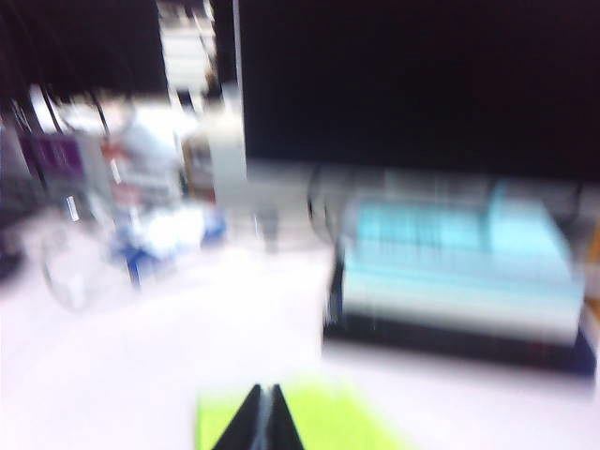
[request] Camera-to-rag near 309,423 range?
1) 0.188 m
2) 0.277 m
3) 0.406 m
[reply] 3) 0.406 m
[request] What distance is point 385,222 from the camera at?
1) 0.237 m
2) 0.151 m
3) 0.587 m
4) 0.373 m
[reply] 3) 0.587 m
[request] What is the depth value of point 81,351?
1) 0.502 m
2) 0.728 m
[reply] 1) 0.502 m
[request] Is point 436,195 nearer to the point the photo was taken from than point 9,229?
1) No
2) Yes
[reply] 2) Yes
